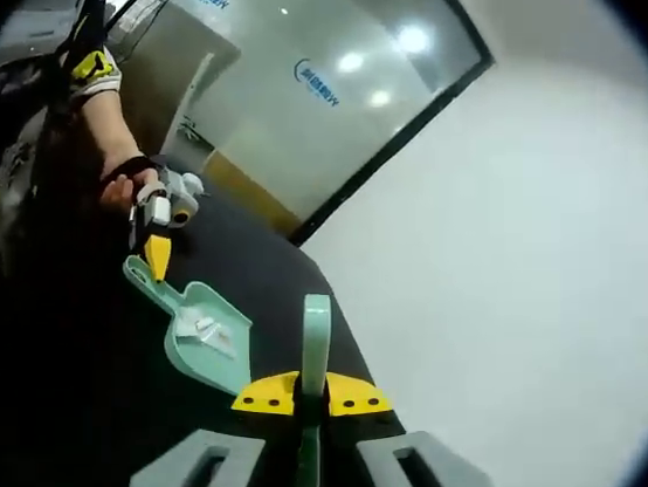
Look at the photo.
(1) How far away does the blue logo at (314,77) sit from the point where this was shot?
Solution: 84.8cm
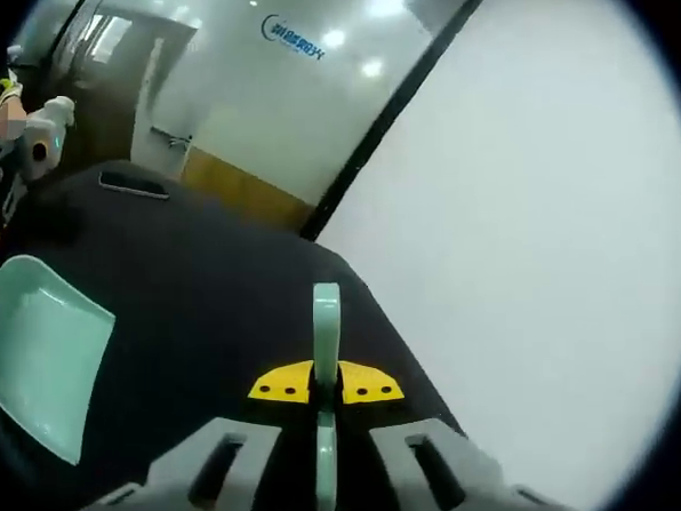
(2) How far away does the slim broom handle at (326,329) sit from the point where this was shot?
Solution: 7.2cm
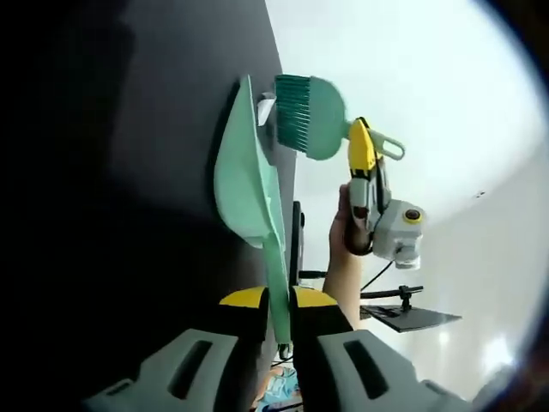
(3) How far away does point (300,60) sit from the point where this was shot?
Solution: 36.1cm
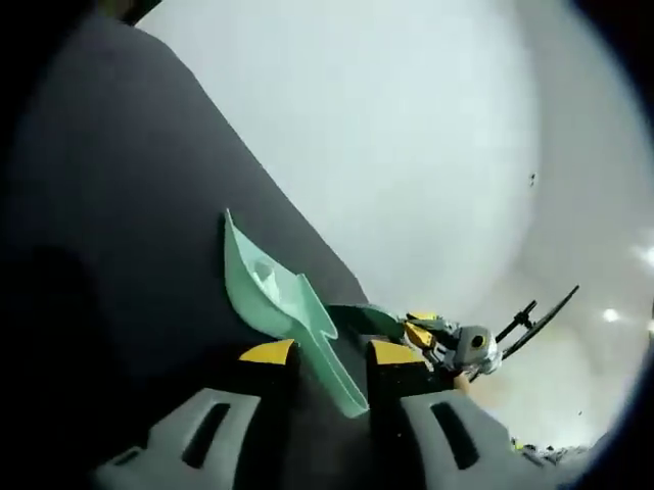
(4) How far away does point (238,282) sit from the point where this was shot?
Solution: 13.4cm
